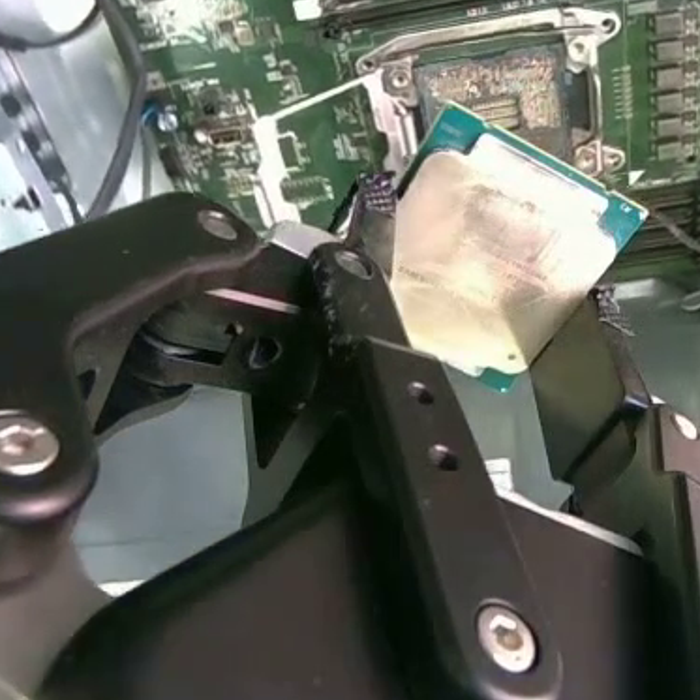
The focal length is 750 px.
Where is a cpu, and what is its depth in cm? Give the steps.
Position in the image: (500, 256)
Edge pixels: (397, 202), (579, 303)
Apparent span = √((579 - 397)² + (303 - 202)²) = 208 px
Actual span ≈ 4.2 cm
Depth = focal length · actual span / apparent span = 750 · 4.2 / 208 = 15.1 cm
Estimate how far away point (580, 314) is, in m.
0.15
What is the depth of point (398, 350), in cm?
9.4
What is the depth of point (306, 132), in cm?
31.0
